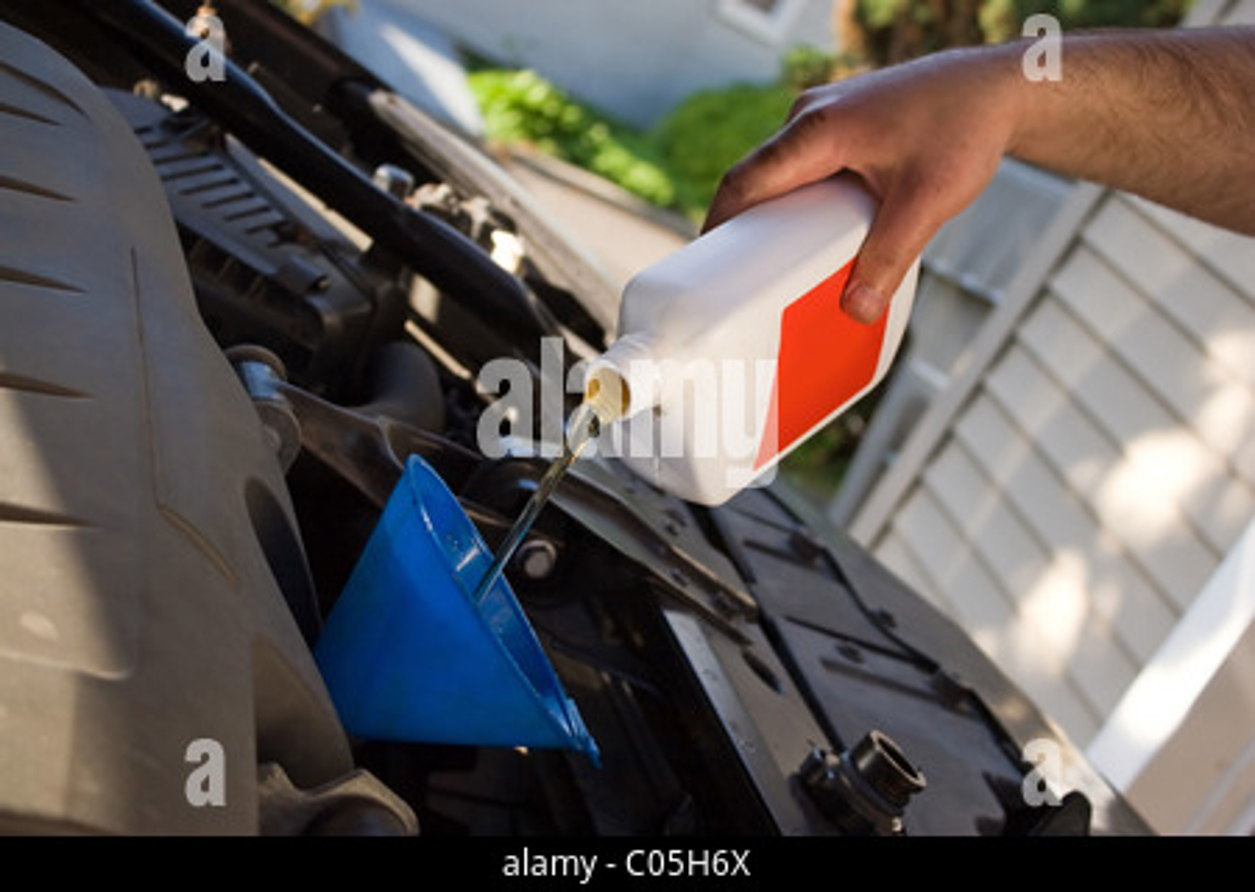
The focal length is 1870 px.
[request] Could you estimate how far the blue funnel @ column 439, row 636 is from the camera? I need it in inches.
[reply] Depth: 30.4 in.
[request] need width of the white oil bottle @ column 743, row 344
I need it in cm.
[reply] The white oil bottle @ column 743, row 344: about 10.8 cm.
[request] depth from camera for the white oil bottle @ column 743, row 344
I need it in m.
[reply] The white oil bottle @ column 743, row 344 sits about 0.848 m away.
